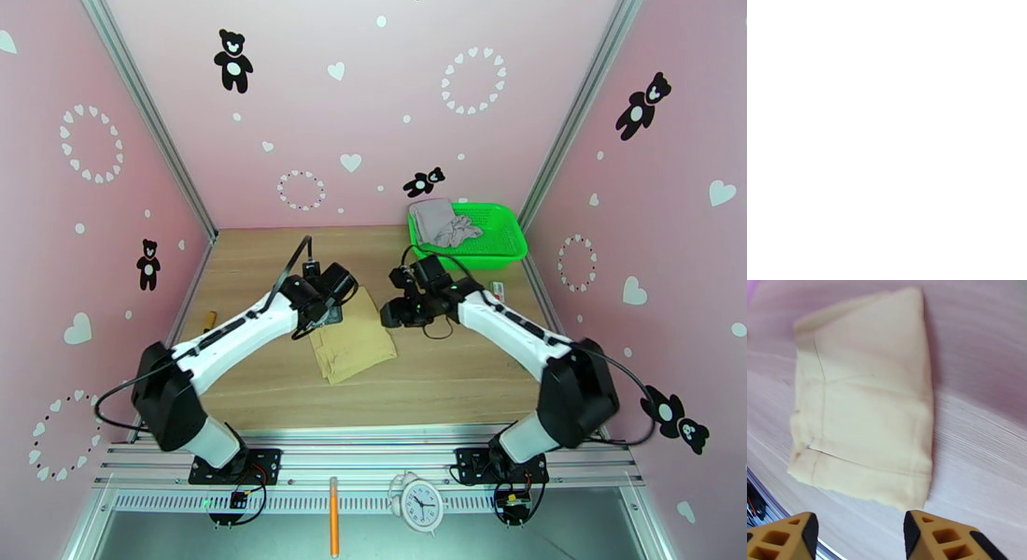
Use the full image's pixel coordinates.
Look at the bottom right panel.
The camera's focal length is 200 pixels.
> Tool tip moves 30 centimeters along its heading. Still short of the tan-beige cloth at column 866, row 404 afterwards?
No.
